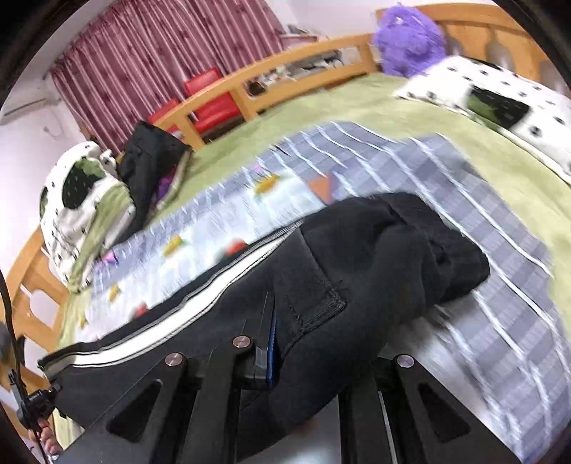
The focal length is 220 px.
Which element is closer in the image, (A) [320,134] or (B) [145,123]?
(A) [320,134]

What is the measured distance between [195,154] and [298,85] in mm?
554

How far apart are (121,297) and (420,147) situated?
2.174ft

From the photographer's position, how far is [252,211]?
1.254 feet

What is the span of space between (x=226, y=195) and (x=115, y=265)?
0.465 metres

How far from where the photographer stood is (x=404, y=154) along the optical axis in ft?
0.855

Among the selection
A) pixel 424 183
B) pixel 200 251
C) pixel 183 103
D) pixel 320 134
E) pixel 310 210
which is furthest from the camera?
pixel 183 103

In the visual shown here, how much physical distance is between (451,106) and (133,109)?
2.487 metres

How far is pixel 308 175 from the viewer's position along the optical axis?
0.382 m

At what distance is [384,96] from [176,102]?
6.212 feet

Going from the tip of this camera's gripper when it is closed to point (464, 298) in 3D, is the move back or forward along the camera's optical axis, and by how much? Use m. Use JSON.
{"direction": "forward", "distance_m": 0.031}

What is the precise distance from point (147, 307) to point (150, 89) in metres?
2.223

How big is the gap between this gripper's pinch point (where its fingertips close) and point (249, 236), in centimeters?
23.2

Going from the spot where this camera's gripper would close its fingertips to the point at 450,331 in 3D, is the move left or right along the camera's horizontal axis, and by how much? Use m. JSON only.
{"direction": "right", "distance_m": 0.144}

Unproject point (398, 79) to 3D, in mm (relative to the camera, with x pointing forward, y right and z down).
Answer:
(671, 467, -714)

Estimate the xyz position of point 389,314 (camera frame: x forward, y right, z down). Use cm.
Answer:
(8.4, 4.2, 3.0)

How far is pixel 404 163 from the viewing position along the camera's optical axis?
0.263 metres

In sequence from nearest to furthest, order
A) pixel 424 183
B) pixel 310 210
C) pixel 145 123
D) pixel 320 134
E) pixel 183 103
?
pixel 424 183 < pixel 310 210 < pixel 320 134 < pixel 145 123 < pixel 183 103

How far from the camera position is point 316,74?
772mm

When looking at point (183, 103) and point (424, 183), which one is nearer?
point (424, 183)

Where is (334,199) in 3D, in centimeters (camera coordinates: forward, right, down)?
(32.0, 6.6, -6.6)

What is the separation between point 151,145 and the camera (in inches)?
23.22

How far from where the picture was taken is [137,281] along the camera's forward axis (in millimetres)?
408

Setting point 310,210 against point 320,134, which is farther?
point 320,134

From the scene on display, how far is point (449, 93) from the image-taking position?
0.386 metres

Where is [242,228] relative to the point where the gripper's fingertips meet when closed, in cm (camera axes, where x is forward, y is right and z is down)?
(23.4, -8.1, -6.1)

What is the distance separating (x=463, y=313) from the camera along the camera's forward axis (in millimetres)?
153
